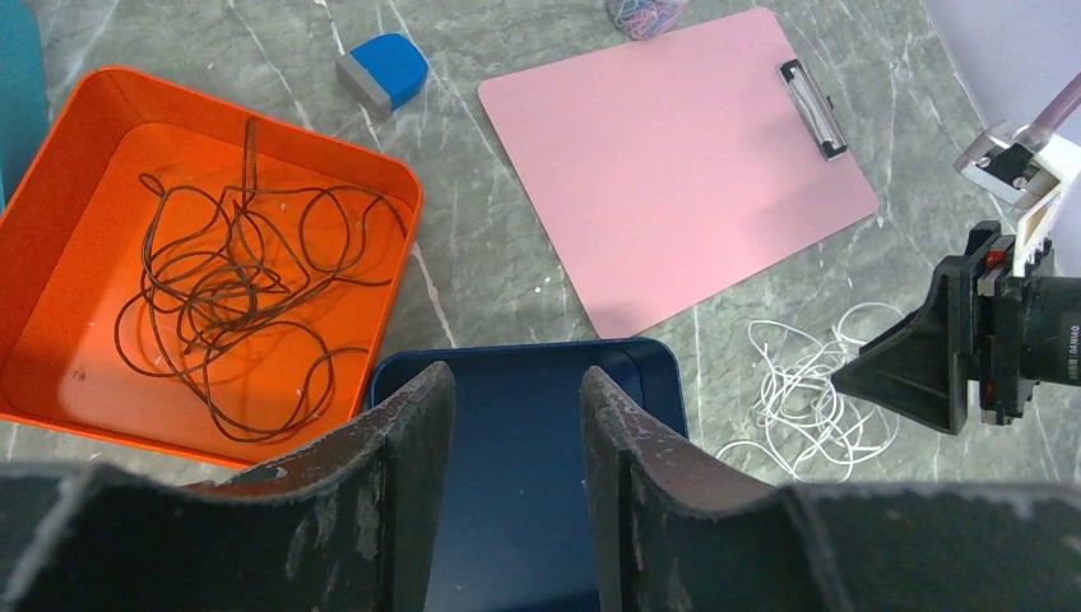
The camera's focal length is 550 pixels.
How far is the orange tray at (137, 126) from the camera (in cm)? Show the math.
Real size ~ 19.5 cm
Edge pixels: (136, 445), (247, 109)
Size in the image = sqrt((247 - 136)**2 + (445 - 109)**2) = 354 px
Distance = focal length * real size / size in the image = 550 * 19.5 / 354 = 30.3 cm
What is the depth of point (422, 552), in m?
0.106
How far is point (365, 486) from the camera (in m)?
0.072
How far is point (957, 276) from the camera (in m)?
0.279
